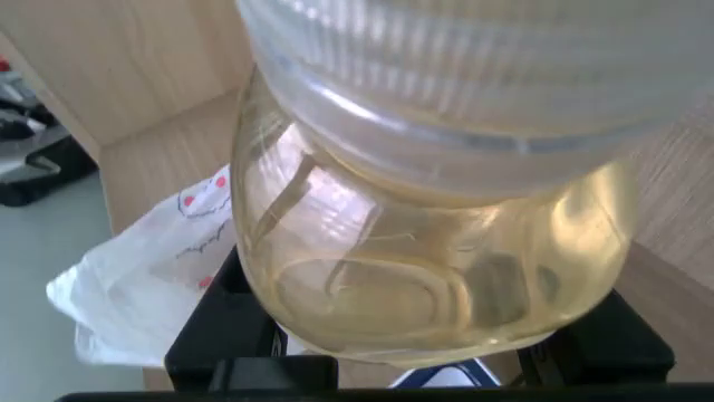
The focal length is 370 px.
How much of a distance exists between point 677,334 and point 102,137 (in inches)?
30.27

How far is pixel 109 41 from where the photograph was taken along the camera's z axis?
1.719ft

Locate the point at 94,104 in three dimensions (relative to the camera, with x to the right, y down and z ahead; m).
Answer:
(-0.401, -0.145, 0.560)

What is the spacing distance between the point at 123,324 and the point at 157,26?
0.462 meters

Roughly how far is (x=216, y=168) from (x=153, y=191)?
0.280 feet

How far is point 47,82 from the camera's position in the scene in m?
0.516

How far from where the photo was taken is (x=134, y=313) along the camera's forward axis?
27.0cm

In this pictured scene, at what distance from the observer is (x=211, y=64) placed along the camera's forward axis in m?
0.609

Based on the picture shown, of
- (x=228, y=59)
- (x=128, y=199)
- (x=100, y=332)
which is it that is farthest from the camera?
(x=228, y=59)

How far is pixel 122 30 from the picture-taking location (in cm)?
52.4

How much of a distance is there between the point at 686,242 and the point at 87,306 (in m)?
0.464

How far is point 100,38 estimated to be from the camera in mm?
516

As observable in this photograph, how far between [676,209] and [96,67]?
711 mm

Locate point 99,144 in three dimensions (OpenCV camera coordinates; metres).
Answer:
(-0.400, -0.084, 0.570)

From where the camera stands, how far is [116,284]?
0.283 metres

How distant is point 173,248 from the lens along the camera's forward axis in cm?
34.4

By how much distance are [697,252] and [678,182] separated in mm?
62

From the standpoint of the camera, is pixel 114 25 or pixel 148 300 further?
pixel 114 25

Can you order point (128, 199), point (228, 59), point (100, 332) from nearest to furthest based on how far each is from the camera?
point (100, 332) → point (128, 199) → point (228, 59)

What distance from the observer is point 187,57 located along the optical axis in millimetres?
586

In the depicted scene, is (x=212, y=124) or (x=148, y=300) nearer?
(x=148, y=300)

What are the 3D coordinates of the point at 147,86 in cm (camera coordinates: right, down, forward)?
(-33.1, -17.9, 58.2)

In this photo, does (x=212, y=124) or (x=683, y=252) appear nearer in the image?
(x=683, y=252)
